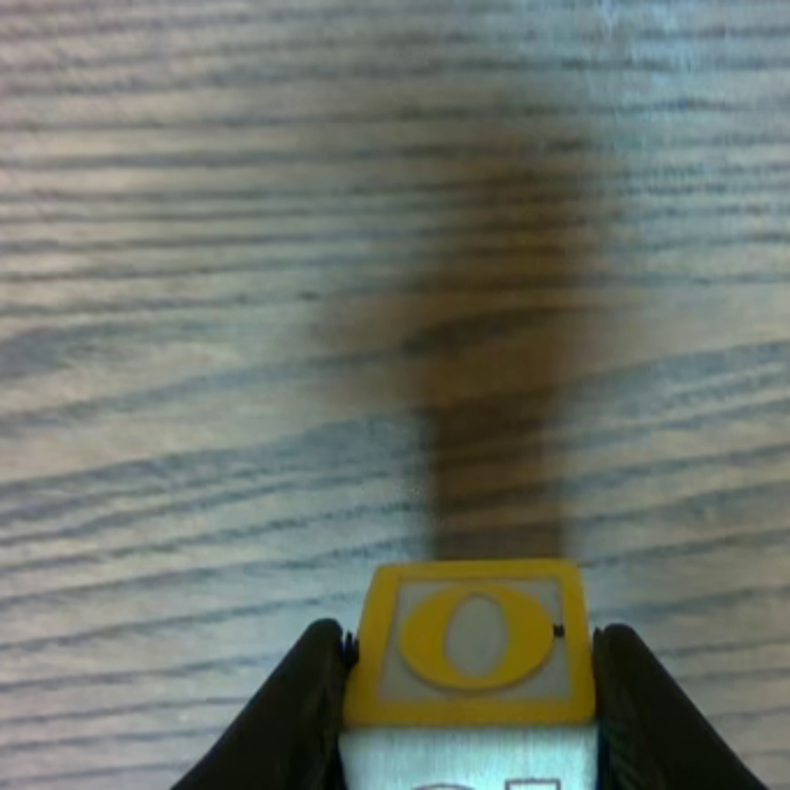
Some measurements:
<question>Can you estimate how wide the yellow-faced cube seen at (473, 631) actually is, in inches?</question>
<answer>1.1 inches</answer>
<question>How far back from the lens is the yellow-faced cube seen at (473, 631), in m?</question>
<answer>0.089 meters</answer>
